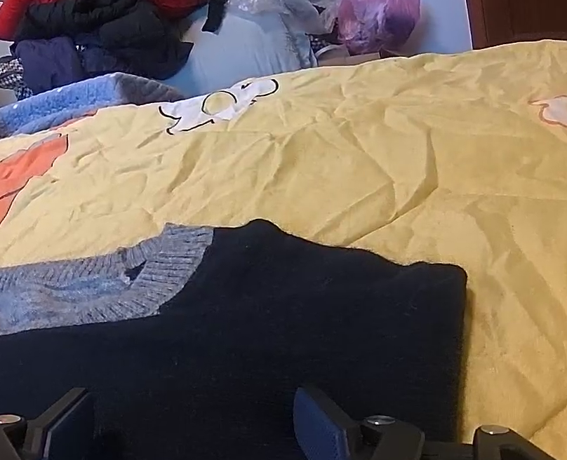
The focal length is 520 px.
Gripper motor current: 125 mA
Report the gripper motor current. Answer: 125 mA
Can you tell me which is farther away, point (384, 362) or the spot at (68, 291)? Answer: the spot at (68, 291)
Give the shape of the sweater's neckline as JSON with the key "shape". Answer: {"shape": "curved"}
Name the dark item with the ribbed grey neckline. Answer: A sweater
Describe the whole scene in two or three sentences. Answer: A dark sweater with a grey ribbed collar lies on a wrinkled yellow bed cover with printed designs. Parts of a dark gripper show along the bottom edge. Behind the bed is a pile of clothes, fabric and plastic bags.
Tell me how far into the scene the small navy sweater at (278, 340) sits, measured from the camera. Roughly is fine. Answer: 18 centimetres
